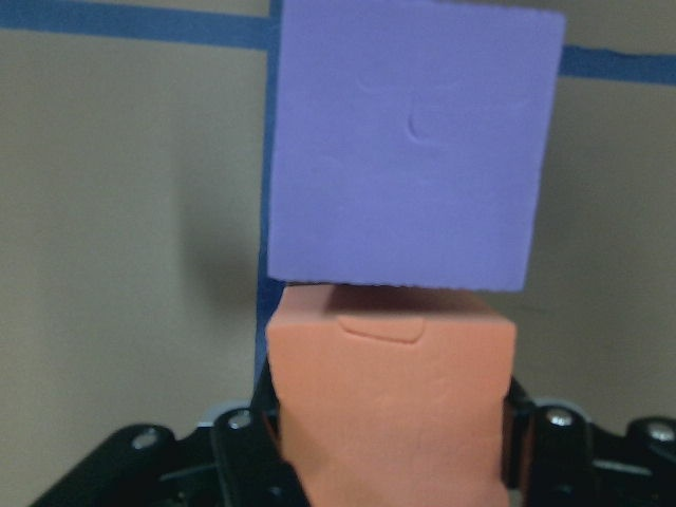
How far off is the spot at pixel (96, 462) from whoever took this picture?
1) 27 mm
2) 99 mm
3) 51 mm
2) 99 mm
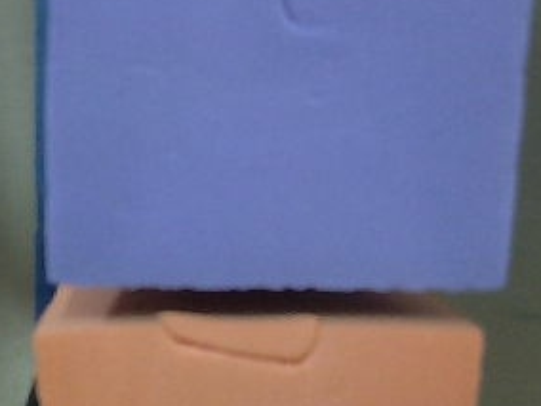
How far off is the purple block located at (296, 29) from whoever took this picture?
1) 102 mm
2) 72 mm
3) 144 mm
1) 102 mm
